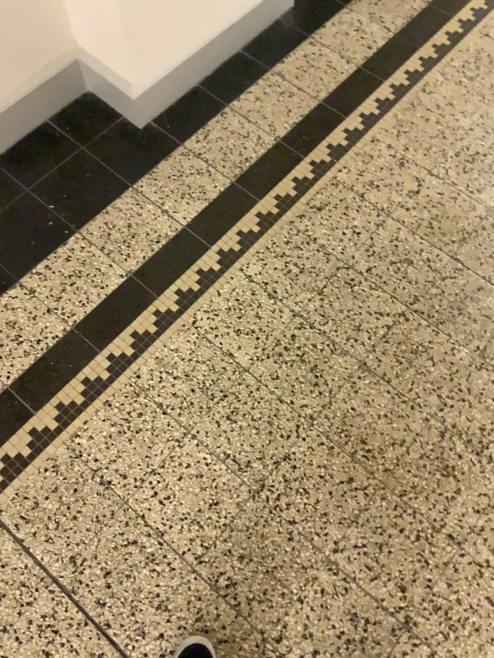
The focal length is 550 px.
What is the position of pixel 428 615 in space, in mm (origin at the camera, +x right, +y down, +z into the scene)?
(369, 585, 1122)

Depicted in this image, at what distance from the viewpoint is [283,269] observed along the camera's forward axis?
1445mm

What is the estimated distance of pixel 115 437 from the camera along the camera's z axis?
1262 millimetres

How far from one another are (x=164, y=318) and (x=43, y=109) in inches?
29.6

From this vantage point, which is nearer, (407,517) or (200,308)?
(407,517)

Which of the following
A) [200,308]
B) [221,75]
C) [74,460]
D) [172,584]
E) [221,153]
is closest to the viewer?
[172,584]

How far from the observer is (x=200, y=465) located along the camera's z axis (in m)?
1.24

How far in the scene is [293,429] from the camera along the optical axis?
1.27 meters

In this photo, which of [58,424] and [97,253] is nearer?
[58,424]

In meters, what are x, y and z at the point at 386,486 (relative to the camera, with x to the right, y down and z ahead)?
(0.31, 0.35, 1.22)

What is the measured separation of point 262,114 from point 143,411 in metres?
0.98

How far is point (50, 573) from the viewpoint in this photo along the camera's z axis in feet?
3.76

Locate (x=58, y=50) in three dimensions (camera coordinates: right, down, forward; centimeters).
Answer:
(-53, -78, 152)

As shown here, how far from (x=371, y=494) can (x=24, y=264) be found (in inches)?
40.8

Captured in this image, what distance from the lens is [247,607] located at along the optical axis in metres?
1.13

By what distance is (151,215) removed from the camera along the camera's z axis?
150 centimetres

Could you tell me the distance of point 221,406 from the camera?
1294 mm

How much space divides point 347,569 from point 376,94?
4.51 ft

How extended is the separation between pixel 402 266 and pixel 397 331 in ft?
0.63

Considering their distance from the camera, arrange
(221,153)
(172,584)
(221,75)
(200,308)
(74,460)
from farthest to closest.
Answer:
1. (221,75)
2. (221,153)
3. (200,308)
4. (74,460)
5. (172,584)

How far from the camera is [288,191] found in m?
1.55

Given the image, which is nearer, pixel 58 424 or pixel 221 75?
pixel 58 424

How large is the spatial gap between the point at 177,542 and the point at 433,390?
687mm
